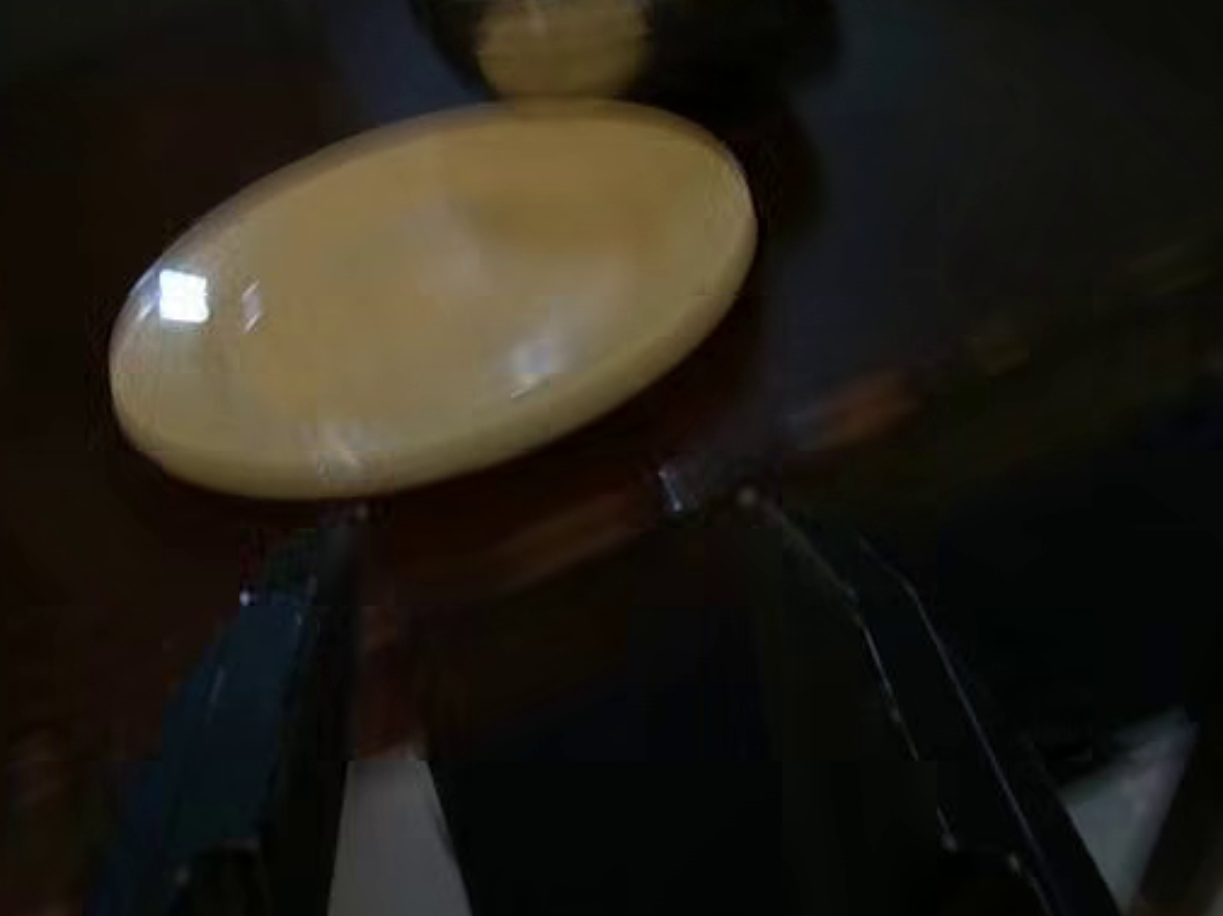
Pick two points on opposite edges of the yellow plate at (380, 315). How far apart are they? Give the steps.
True span ~ 19.2 cm
Endpoints: (113, 404), (747, 193)
Apparent span = sqrt((747 - 113)**2 + (404 - 193)**2) = 668 px
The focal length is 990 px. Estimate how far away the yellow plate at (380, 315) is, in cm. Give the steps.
Distance from the camera = focal length * true span / apparent span = 990 * 19.2 / 668 = 28.5 cm
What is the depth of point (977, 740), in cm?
6.9
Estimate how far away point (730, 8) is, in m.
0.354
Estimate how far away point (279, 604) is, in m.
0.084
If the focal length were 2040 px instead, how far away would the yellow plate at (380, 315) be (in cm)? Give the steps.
Distance from the camera = focal length * true span / apparent span = 2040 * 19.2 / 668 = 58.6 cm
